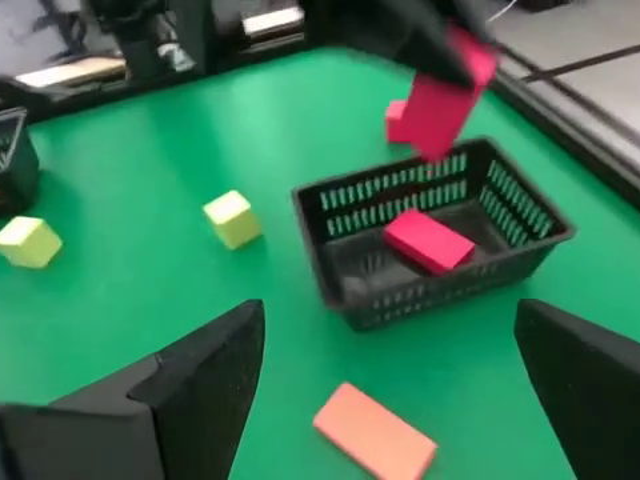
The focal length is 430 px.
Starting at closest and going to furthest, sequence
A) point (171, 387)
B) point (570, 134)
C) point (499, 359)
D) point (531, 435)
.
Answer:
point (171, 387) < point (531, 435) < point (499, 359) < point (570, 134)

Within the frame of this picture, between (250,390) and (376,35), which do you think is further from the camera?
(376,35)

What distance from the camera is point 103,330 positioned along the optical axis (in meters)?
0.31

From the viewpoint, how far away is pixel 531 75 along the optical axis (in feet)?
6.38

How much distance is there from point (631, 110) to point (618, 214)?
1765 millimetres

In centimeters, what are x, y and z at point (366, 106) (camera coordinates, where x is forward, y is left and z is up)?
(46.5, -5.0, 14.4)

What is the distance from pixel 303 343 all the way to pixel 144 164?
283 millimetres

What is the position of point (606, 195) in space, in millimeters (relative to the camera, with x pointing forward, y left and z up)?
(319, -221, 35)

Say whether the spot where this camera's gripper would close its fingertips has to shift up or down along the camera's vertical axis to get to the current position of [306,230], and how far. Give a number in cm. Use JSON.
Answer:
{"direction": "up", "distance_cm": 2.5}

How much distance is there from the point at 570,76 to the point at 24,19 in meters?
2.64

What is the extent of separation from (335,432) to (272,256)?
0.495ft

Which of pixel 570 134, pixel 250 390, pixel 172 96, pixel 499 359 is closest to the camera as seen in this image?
pixel 250 390

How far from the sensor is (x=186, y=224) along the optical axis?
0.38 metres

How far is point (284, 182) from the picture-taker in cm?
39.8

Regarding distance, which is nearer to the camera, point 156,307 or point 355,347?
point 355,347

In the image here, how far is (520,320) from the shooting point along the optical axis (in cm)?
10.2

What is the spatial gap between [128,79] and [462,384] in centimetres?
54.0

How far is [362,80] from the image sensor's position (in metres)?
0.51

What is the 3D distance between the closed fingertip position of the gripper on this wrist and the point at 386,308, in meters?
0.14

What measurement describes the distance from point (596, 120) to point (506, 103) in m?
1.55

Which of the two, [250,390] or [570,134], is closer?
[250,390]

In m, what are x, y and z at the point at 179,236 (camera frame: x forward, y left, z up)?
(0.369, 0.117, 0.003)

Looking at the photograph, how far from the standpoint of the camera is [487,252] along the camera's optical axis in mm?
299

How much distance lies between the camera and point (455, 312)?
27.3 centimetres

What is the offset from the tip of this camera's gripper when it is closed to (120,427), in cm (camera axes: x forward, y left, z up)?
(-5.6, 4.2, -0.3)

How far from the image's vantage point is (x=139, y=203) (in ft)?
1.35

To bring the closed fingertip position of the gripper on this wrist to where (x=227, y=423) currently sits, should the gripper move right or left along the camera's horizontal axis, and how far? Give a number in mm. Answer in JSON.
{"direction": "left", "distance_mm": 36}
